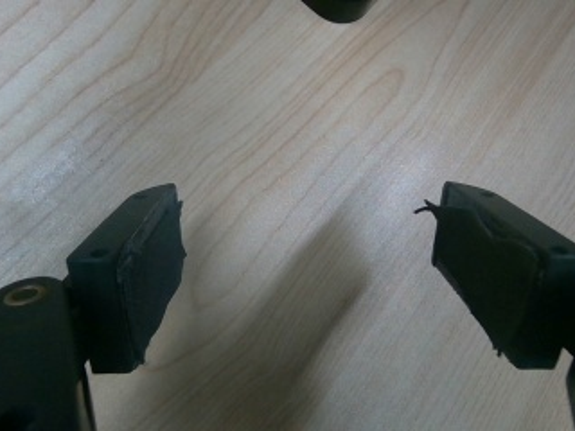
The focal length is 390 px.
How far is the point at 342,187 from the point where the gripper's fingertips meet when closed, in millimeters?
22

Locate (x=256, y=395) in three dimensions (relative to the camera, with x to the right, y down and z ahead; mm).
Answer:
(-9, 52, 113)

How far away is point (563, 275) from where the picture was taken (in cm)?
6.6

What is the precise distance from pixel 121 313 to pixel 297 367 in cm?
6.4

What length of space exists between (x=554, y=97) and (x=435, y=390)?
4.74 inches

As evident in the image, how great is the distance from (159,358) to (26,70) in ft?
0.301

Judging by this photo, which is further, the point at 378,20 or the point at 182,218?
the point at 378,20

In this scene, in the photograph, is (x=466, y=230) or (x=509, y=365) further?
(x=509, y=365)

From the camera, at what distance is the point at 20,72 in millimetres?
111

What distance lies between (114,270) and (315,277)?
68mm

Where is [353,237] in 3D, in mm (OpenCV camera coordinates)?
(21, 7, 126)

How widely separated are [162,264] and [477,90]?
128 millimetres

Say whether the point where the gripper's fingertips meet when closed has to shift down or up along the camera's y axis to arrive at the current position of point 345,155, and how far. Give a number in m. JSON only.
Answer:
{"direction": "up", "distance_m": 0.022}

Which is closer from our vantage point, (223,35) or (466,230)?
(466,230)

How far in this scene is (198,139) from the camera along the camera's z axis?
0.395ft

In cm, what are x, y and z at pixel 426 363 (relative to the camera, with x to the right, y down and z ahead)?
(4.5, 4.8, 12.6)

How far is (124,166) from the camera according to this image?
0.114 meters

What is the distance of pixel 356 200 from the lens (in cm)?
12.9

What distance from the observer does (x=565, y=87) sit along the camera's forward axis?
6.10 inches

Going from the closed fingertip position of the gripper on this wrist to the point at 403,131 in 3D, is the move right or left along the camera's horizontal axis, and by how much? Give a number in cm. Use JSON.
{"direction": "right", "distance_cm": 3.2}

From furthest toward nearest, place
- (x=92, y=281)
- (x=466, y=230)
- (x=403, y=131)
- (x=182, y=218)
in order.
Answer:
(x=403, y=131)
(x=182, y=218)
(x=466, y=230)
(x=92, y=281)

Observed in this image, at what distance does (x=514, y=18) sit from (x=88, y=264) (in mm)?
175

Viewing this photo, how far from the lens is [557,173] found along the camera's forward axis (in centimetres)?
14.8

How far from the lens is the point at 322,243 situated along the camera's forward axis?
0.407ft

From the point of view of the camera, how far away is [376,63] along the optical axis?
138 mm

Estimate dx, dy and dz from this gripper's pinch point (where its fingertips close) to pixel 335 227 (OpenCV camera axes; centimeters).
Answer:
(0.7, 0.2, 1.4)

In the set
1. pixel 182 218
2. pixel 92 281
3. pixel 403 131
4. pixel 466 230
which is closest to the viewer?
pixel 92 281
